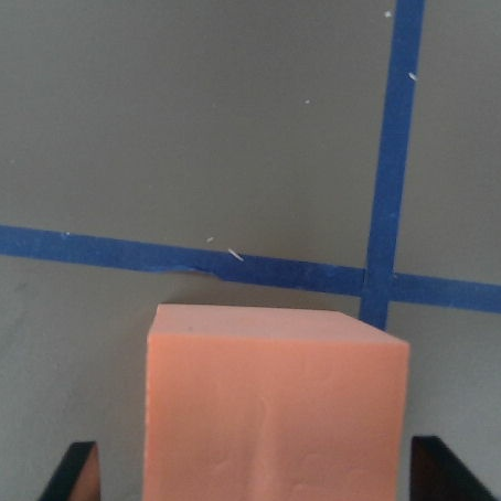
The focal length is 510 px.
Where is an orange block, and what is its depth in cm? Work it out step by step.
Position in the image: (275, 405)
Endpoints: (147, 416), (401, 425)
Size in the image = sqrt((401 - 147)^2 + (425 - 416)^2) = 254 px
Real size: about 5.9 cm
Distance = focal length * real size / size in the image = 510 * 5.9 / 254 = 11.8 cm
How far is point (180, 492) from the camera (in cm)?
11.8
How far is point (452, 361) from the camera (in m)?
0.18
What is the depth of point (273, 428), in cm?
11.7
